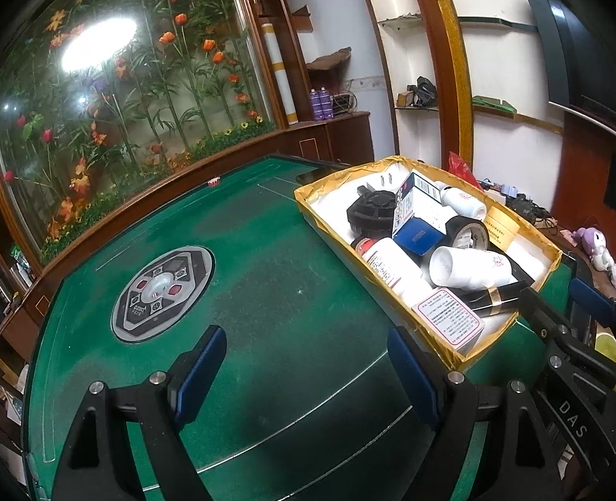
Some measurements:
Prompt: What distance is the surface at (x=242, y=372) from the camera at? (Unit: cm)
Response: It's about 17.7 cm away.

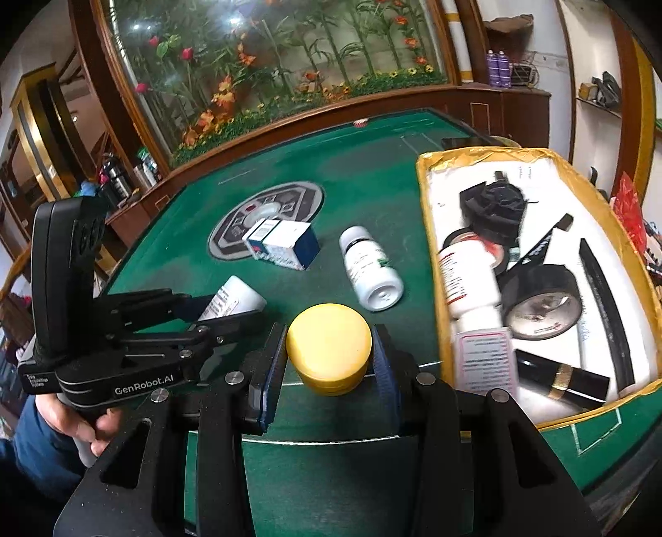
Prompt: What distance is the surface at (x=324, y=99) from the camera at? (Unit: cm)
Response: It's about 115.1 cm away.

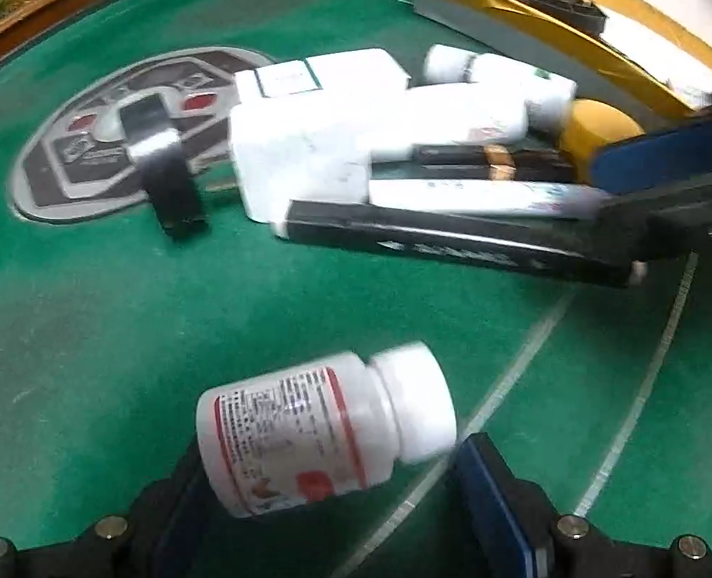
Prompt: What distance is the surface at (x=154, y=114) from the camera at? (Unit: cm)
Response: It's about 13.5 cm away.

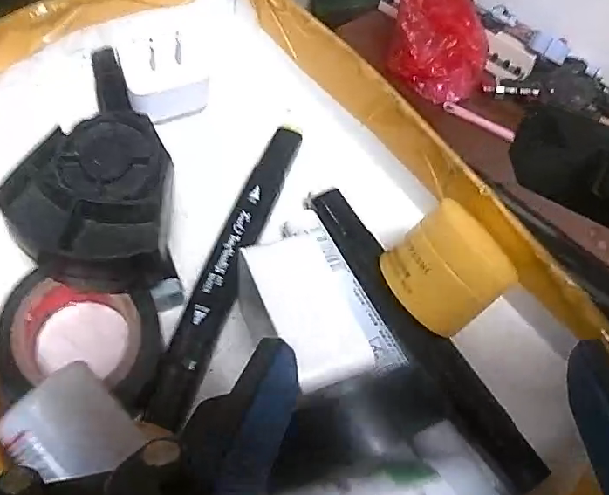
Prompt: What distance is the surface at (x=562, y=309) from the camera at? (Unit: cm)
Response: It's about 18.7 cm away.

